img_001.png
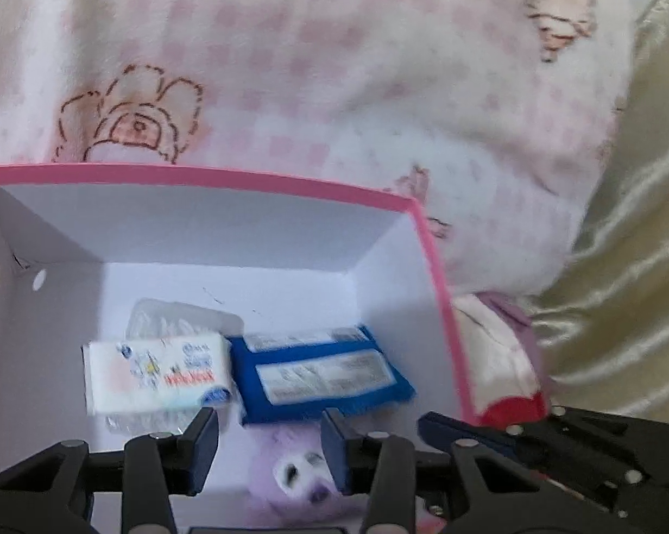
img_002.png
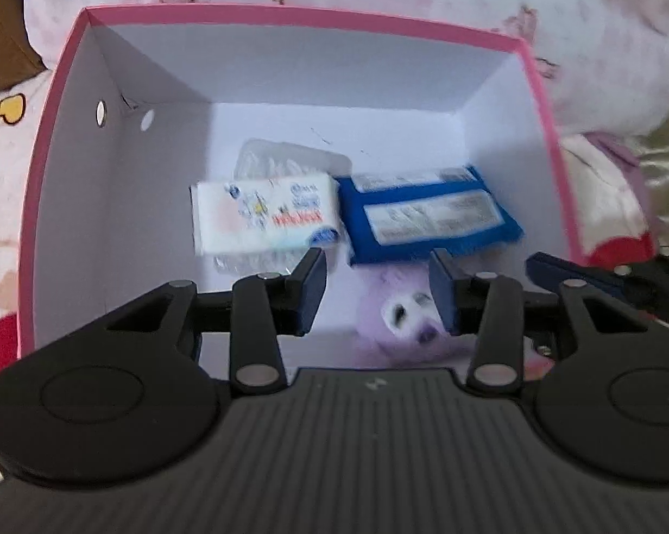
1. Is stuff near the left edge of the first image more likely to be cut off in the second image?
No
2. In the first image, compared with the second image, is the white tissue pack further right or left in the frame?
Left
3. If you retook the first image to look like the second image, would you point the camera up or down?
Down
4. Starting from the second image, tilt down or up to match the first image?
Up
